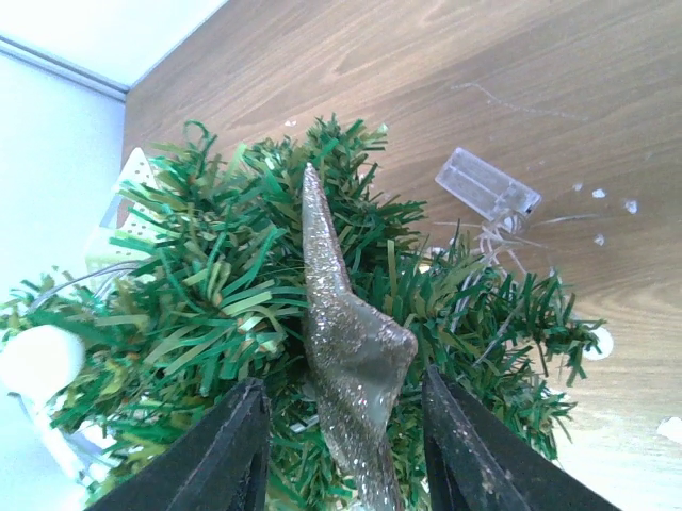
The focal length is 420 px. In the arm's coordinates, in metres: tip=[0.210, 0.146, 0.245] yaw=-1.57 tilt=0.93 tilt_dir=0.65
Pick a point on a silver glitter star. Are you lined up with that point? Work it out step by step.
Silver glitter star: pixel (360, 353)
Going straight down, the gripper lands at: (346, 400)
Gap right in the picture ≈ 0.007 m
Gap up in the picture ≈ 0.010 m
Picture right, in the arm's axes = (cos(yaw), sin(yaw)) = (cos(-1.57), sin(-1.57)) = (0.001, -1.000)
Picture up, in the arm's axes = (-sin(yaw), cos(yaw)) = (1.000, 0.001)
Move = gap right × picture right + gap up × picture up = 0.007 × (0.001, -1.000) + 0.010 × (1.000, 0.001) = (0.010, -0.007) m
Target = tip + move = (0.210, 0.146) + (0.010, -0.007) = (0.220, 0.139) m
Distance to move = √(0.010² + (-0.007)²) = 0.012 m
Lined up (within 0.02 m)? 0.012 < 0.02, so yes
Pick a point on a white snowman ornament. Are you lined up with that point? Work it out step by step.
White snowman ornament: pixel (44, 359)
Going straight down, the gripper lands at: (346, 400)
Gap right in the picture ≈ -0.053 m
Gap up in the picture ≈ 0.009 m
Picture right, in the arm's axes = (cos(yaw), sin(yaw)) = (cos(-1.57), sin(-1.57)) = (0.001, -1.000)
Picture up, in the arm's axes = (-sin(yaw), cos(yaw)) = (1.000, 0.001)
Move = gap right × picture right + gap up × picture up = -0.053 × (0.001, -1.000) + 0.009 × (1.000, 0.001) = (0.009, 0.053) m
Target = tip + move = (0.210, 0.146) + (0.009, 0.053) = (0.219, 0.199) m
Distance to move = √(0.009² + 0.053²) = 0.054 m
Lined up (within 0.02 m)? 0.054 ≥ 0.02, so no
